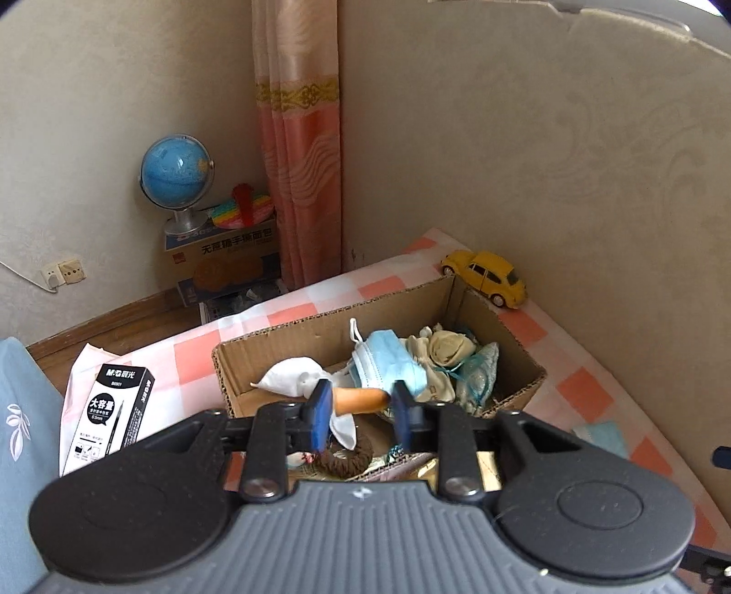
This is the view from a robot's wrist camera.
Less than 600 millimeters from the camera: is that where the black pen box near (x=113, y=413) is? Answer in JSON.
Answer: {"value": true}
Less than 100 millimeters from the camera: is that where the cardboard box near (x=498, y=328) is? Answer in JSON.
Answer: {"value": false}
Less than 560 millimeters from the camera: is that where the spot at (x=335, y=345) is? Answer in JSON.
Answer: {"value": true}
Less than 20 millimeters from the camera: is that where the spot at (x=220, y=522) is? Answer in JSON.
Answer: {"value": false}
